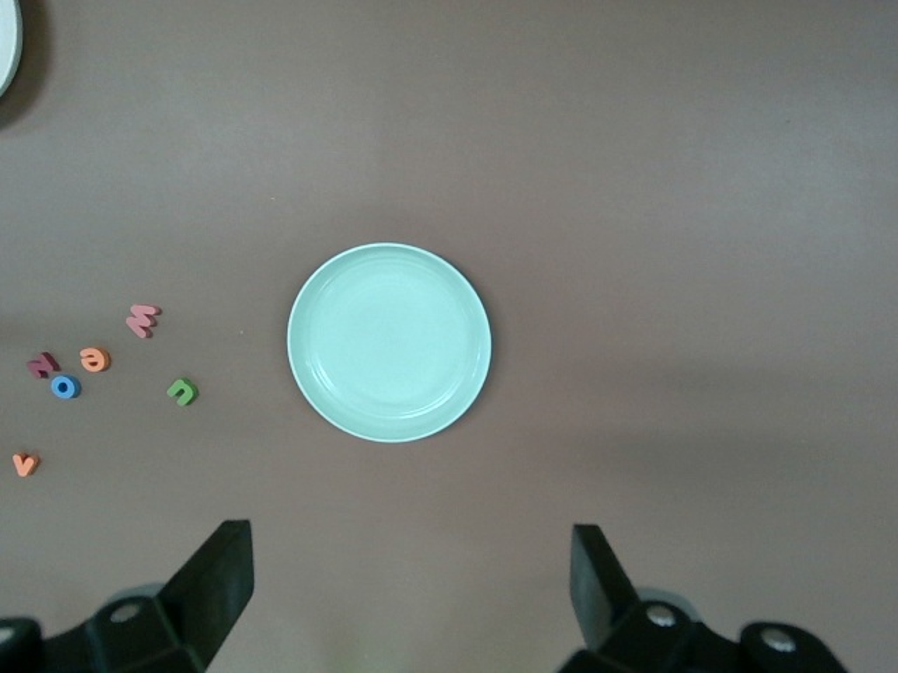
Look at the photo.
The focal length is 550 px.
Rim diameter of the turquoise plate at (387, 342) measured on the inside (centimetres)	18.4
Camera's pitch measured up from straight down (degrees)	12
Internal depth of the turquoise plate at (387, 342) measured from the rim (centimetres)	1.8
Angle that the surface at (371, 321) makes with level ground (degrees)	1
